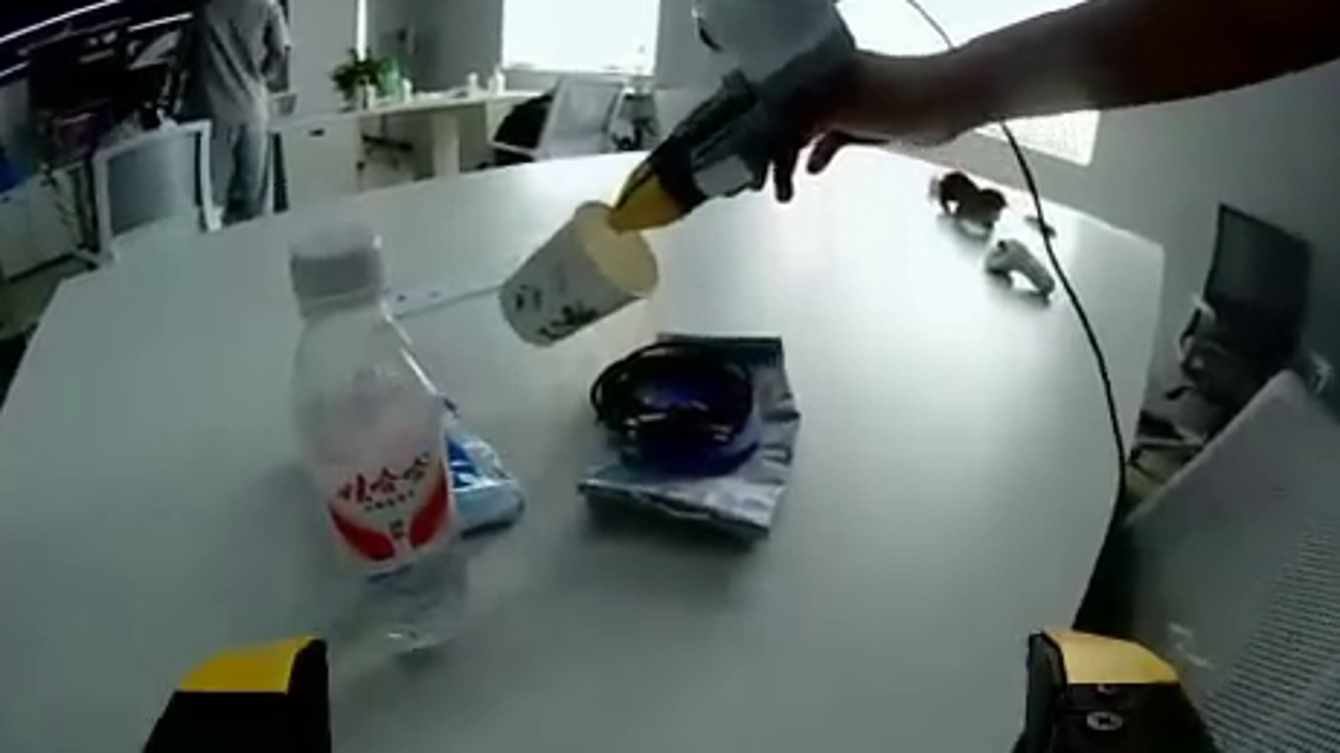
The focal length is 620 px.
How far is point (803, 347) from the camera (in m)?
0.527
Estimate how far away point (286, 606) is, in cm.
25.0
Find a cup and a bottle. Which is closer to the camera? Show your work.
Cup: pixel (588, 268), depth ~ 33.4 cm
Bottle: pixel (370, 411), depth ~ 18.6 cm
Depths: 18.6 < 33.4
Closer to the camera: bottle
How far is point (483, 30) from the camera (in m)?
4.227
